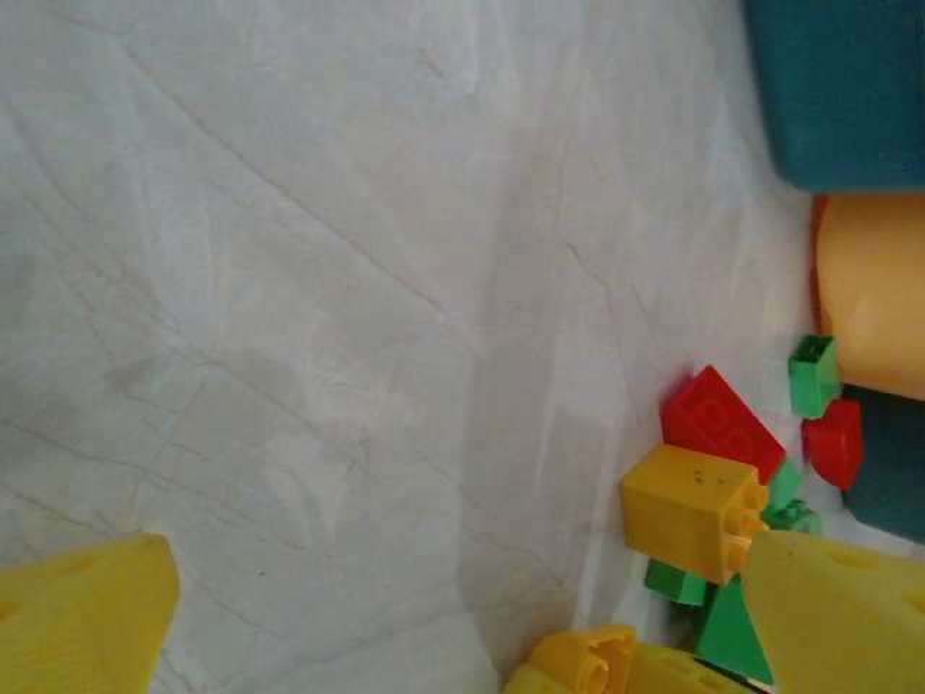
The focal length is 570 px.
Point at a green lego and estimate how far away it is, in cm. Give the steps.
Location: (814, 382)
Edge pixels: (812, 334), (817, 416)
Size in the image = sqrt((817 - 812)^2 + (416 - 334)^2) = 82 px
Real size ≈ 5.0 cm
Depth = focal length * real size / size in the image = 570 * 5.0 / 82 = 34.8 cm
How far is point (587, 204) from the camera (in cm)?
18.2
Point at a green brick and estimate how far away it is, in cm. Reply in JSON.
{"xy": [685, 589], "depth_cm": 22.9}
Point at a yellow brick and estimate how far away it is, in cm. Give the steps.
Location: (691, 505)
Edge pixels: (669, 564), (713, 457)
Size in the image = sqrt((713 - 669)^2 + (564 - 457)^2) = 116 px
Real size ≈ 4.3 cm
Depth = focal length * real size / size in the image = 570 * 4.3 / 116 = 21.1 cm
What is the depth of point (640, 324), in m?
0.212
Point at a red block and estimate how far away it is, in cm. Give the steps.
Location: (833, 447)
Edge pixels: (832, 401), (832, 485)
Size in the image = 485 - 401 = 84 px
Real size ≈ 5.4 cm
Depth = focal length * real size / size in the image = 570 * 5.4 / 84 = 36.6 cm
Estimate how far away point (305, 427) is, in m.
0.124
